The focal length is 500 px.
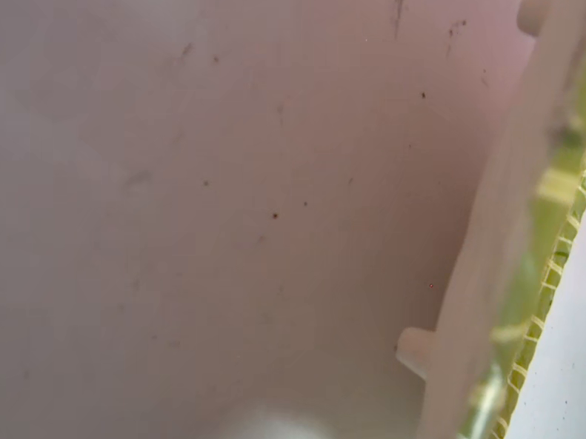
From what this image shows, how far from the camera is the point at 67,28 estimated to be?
0.248ft

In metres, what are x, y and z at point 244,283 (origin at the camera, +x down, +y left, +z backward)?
(0.011, 0.008, -0.098)

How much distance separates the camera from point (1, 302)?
0.07 meters

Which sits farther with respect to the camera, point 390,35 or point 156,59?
point 390,35

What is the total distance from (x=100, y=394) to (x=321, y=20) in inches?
2.96

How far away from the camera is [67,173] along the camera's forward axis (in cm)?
7.7

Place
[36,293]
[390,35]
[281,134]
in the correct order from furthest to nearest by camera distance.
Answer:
[390,35] → [281,134] → [36,293]

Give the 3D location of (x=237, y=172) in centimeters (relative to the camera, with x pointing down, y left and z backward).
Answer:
(-0.8, 0.9, -9.5)

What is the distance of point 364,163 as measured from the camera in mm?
119

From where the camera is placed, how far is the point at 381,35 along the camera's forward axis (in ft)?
0.39

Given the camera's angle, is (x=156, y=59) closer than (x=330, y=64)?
Yes

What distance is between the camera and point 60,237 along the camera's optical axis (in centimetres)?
7.7

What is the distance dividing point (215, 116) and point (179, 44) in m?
0.01

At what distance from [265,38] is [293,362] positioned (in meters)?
0.06

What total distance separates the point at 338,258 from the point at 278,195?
0.074 ft

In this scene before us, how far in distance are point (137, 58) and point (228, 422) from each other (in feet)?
0.20

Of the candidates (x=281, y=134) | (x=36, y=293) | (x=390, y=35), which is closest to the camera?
(x=36, y=293)

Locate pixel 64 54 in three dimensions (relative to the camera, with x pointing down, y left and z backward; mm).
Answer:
(-20, 28, -76)

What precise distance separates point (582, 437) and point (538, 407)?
4.73 inches

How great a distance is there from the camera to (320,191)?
0.11 metres

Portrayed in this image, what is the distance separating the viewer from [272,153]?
0.328 ft

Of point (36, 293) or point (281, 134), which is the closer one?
point (36, 293)

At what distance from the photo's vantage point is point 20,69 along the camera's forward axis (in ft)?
0.24
